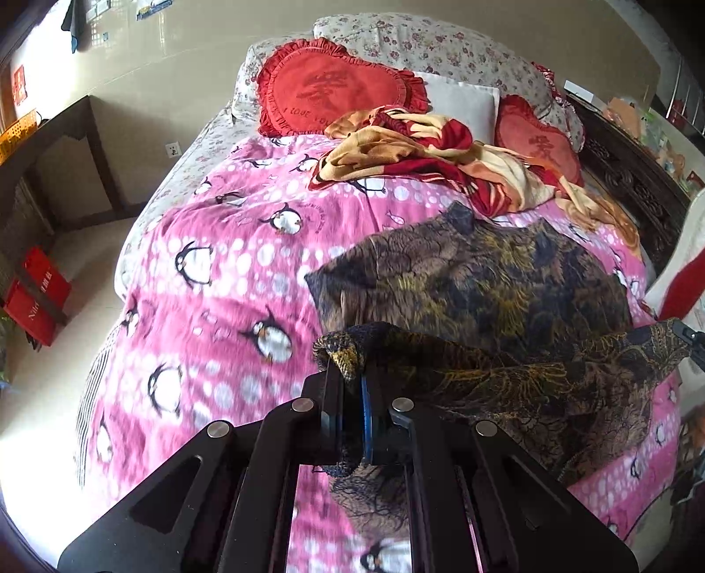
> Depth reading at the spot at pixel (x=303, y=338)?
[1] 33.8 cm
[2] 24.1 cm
2
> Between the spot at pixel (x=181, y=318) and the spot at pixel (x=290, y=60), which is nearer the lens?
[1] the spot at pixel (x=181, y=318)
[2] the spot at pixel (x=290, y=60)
1
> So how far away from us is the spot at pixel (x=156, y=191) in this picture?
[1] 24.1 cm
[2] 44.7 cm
2
